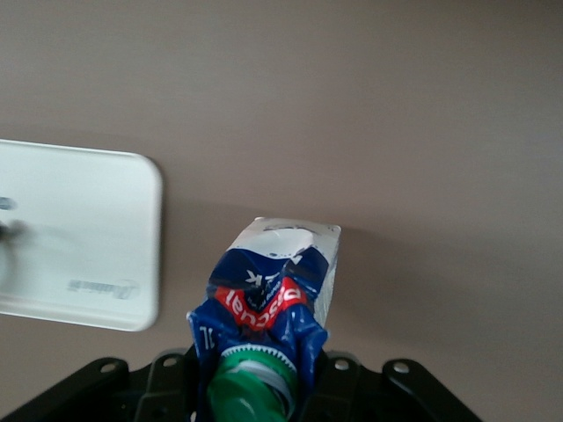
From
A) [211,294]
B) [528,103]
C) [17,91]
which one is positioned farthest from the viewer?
[17,91]

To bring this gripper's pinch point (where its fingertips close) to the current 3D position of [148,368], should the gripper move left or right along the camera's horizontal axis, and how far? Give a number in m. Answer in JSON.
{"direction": "left", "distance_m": 0.035}

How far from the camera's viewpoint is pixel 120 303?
1.383 feet

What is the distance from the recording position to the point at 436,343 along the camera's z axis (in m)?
0.40

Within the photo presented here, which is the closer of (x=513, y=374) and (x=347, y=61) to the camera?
(x=347, y=61)

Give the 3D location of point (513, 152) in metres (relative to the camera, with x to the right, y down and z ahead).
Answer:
(0.243, -0.063, 0.357)

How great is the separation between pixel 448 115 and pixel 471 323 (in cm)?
24.0

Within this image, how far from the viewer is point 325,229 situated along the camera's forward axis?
1.019 ft

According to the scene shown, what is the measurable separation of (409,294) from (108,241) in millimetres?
363

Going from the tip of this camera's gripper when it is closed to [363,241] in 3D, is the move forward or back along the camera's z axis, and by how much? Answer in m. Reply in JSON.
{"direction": "forward", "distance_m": 0.224}

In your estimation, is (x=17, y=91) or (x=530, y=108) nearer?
(x=530, y=108)

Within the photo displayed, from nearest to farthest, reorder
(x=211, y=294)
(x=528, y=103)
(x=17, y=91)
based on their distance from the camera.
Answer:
(x=211, y=294), (x=528, y=103), (x=17, y=91)

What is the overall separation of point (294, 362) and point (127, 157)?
0.34 meters

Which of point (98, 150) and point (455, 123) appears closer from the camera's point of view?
point (455, 123)

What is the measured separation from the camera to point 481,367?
404 mm

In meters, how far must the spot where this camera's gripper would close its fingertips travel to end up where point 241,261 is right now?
0.04

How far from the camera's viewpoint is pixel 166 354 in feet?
0.40

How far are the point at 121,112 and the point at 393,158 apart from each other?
30.8cm

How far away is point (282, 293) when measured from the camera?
14.3 cm

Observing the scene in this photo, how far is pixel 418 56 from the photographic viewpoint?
0.35m

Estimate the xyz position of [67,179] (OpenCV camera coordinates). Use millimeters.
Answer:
(-257, -39, 400)

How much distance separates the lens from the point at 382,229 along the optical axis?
1.259 ft

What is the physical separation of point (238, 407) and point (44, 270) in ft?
1.40

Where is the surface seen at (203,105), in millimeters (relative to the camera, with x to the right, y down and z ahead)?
(-88, -118, 375)

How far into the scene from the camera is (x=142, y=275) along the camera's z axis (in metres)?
0.41

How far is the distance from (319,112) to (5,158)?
1.228 feet

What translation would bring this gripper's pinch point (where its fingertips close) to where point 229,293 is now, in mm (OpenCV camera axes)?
(-12, -26, -23)
